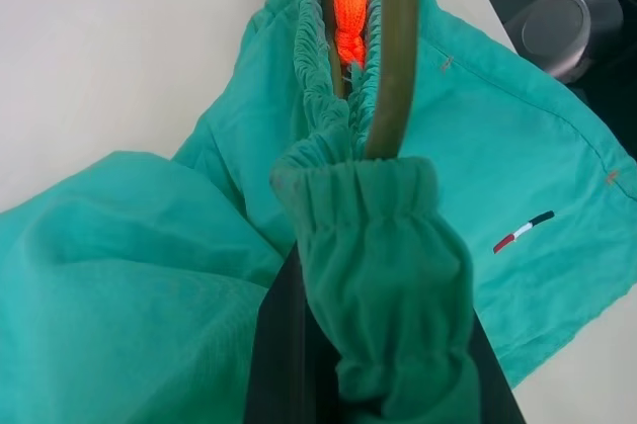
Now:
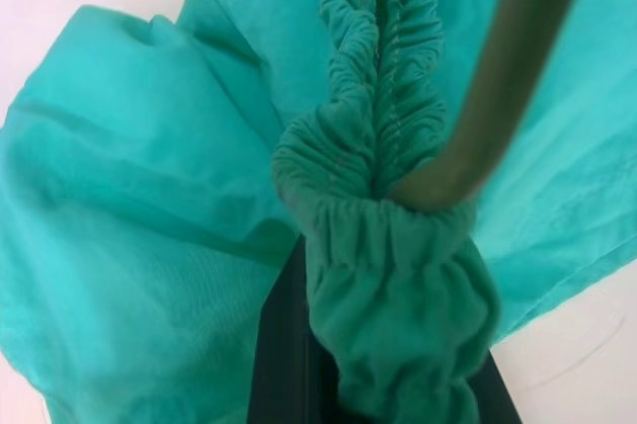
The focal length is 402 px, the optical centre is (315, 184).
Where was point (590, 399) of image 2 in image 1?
out of view
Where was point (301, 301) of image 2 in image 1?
on the gripper
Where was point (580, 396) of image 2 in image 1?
out of view
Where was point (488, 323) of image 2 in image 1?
on the gripper
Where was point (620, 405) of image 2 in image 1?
out of view
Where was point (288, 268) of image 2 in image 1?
on the gripper
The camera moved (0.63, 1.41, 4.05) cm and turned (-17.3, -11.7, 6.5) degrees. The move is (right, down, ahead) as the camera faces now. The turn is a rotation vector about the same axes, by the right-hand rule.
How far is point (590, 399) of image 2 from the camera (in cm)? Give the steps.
In image 1: out of view, so can't triangulate
Estimated depth ≈ 15.3 cm
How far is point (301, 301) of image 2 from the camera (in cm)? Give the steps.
In image 1: it moves with the camera, so can't triangulate
Estimated depth ≈ 6.2 cm
